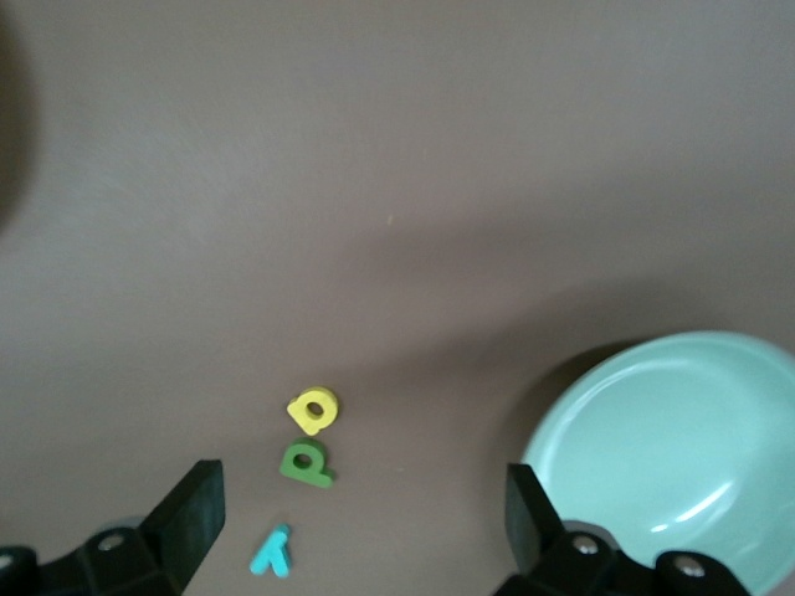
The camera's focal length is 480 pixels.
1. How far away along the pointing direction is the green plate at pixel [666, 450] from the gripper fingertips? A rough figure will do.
Still 13cm.
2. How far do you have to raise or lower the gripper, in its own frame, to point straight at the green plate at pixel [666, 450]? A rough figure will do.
Go 5cm down.
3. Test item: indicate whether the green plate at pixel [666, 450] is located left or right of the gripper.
That's right.
